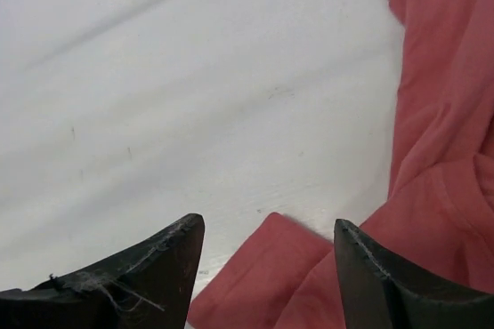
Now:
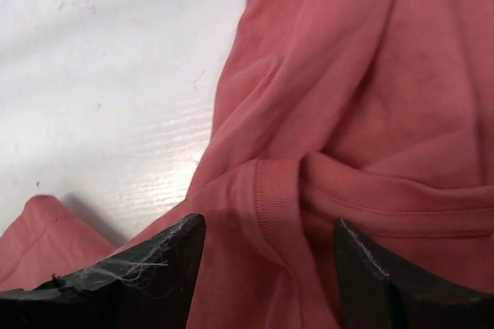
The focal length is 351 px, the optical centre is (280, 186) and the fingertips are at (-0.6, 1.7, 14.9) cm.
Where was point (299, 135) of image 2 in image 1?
[464, 146]
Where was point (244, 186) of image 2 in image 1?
[437, 179]
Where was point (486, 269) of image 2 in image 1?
out of view
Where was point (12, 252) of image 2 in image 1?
[250, 256]
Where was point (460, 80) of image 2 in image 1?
out of view
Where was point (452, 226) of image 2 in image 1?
out of view
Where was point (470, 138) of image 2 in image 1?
out of view
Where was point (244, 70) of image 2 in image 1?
[414, 115]
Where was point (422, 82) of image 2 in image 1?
out of view
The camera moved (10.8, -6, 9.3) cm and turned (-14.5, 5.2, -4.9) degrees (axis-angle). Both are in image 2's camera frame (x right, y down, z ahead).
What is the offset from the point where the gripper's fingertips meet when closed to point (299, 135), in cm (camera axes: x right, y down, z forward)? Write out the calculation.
Same point in image 1: (464, 146)
Lens distortion: small
With the camera's turn undone = (464, 146) rotated by (14.5, -5.2, 4.9) degrees = (441, 71)
Disparity in x = 441 − 299 = 142 px
Pixels from centre = 441 − 280 = 161 px
Depth = (focal length × move right − pixels from centre × move ahead) ÷ disparity = (351 × 10.8 − 161 × 9.3) ÷ 142 = (3790.8 − 1497.3) ÷ 142 = 2293.5 ÷ 142 = 16.2 cm
Right of the camera = (x − centre x) × depth ÷ focal length = (299 − 280) × 16.2 ÷ 351 = 0.9 cm
Down from the camera = (y − centre y) × depth ÷ focal length = (135 − 186) × 16.2 ÷ 351 = -2.4 cm
Offset = (right, down, depth) − fingertips = (0.9, -2.4, 16.2) − (-0.6, 1.7, 14.9) = (1.5, -4.1, 1.3) cm
Between the fingers? no
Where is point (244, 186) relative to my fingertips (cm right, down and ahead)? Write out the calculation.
Same point in image 1: (437, 179)
Lens distortion: small
With the camera's turn undone = (437, 179) rotated by (14.5, -5.2, 4.9) degrees = (408, 102)
Disparity in x = 408 − 244 = 164 px
Pixels from centre = 408 − 280 = 128 px
Depth = (focal length × move right − pixels from centre × move ahead) ÷ disparity = (351 × 10.8 − 128 × 9.3) ÷ 164 = (3790.8 − 1190.4) ÷ 164 = 2600.4 ÷ 164 = 15.9 cm
Right of the camera = (x − centre x) × depth ÷ focal length = (244 − 280) × 15.9 ÷ 351 = -1.6 cm
Down from the camera = (y − centre y) × depth ÷ focal length = (186 − 186) × 15.9 ÷ 351 = 0.0 cm
Offset = (right, down, depth) − fingertips = (-1.6, 0.0, 15.9) − (-0.6, 1.7, 14.9) = (-1.0, -1.7, 1.0) cm
Between the fingers? no
